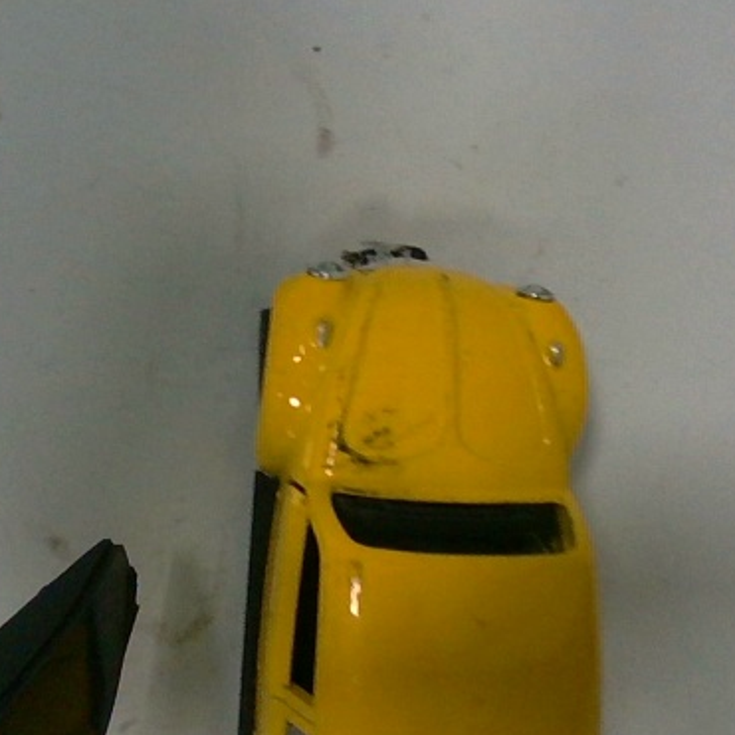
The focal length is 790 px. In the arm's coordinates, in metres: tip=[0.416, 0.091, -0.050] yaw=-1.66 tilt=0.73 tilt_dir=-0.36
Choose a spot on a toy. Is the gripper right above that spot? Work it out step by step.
Toy: at (420, 601)
Spot straight below the gripper: (413, 547)
Offset right in the image ≈ -0.001 m
Offset up in the image ≈ -0.006 m
Image right, in the arm's axes = (cos(yaw), sin(yaw)) = (cos(-1.66), sin(-1.66)) = (-0.089, -0.996)
Image up, in the arm's axes = (-sin(yaw), cos(yaw)) = (0.996, -0.089)
Move = offset right × image right + offset up × image up = -0.001 × (-0.089, -0.996) + (-0.006) × (0.996, -0.089) = (-0.006, 0.002) m
Target = tip + move = (0.416, 0.091) + (-0.006, 0.002) = (0.410, 0.093) m
Distance to move = √((-0.006)² + 0.002²) = 0.006 m
Lined up (within 0.02 m)? 0.006 < 0.02, so yes
